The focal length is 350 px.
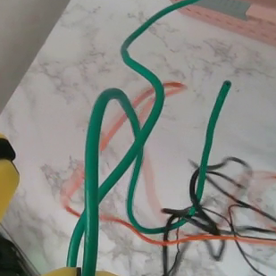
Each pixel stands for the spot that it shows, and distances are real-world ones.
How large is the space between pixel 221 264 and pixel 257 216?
5.8 centimetres

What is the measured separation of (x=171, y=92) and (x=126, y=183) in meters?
0.13

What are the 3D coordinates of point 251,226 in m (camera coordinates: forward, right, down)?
(0.358, 0.108, 0.086)

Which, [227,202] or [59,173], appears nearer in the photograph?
[227,202]

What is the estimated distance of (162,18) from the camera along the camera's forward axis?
0.50 meters

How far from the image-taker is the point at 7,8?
0.60 meters

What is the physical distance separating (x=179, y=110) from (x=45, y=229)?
0.794 ft

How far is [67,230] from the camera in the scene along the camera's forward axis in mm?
457

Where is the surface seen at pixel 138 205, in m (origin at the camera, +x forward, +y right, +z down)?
(0.421, 0.000, 0.080)

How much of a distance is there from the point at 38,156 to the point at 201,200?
0.26 meters

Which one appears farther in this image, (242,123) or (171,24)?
(171,24)

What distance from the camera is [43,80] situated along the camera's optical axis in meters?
0.58

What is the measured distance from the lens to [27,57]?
2.200 feet

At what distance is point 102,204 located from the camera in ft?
1.46

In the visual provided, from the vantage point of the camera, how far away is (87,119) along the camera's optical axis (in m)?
0.50

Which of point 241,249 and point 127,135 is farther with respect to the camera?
point 127,135

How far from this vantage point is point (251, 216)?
361 mm
